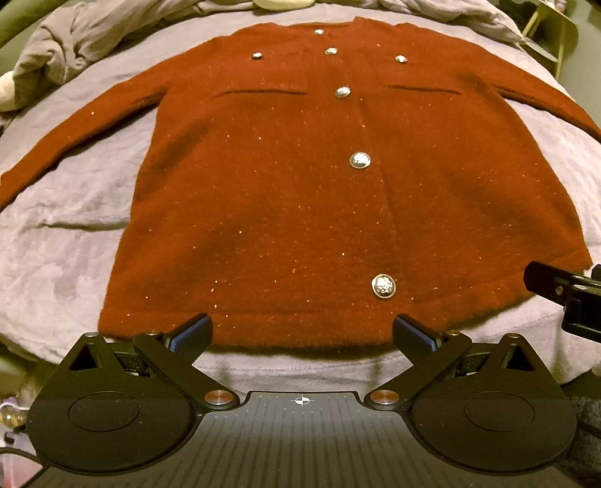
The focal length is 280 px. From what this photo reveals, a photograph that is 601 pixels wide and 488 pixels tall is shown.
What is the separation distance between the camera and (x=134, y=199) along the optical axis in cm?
23.5

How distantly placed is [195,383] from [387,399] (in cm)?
5.0

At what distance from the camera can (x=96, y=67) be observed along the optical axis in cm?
46.8

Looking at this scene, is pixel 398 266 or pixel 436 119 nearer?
pixel 398 266

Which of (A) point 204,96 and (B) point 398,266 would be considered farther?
(A) point 204,96

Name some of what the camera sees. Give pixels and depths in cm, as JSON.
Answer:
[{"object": "small red buttoned cardigan", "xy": [285, 195], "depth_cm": 21.9}, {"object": "purple blanket", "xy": [67, 233], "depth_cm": 23.9}]

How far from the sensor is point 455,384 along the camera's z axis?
0.060 metres

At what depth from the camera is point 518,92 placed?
295 mm

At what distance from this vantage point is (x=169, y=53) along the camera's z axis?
0.429 m

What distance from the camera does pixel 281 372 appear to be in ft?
0.588

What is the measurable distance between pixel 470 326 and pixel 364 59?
351 millimetres

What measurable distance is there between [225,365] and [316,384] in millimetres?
65

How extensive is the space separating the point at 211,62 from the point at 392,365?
17.56 inches

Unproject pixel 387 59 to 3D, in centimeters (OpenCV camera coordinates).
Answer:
(12.5, -27.5, 32.6)

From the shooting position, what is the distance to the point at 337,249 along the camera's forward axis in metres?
0.198

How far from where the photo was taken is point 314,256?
0.197 meters

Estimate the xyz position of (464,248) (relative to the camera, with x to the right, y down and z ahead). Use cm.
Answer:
(12.9, 0.0, 19.7)

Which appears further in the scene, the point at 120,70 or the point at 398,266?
the point at 120,70
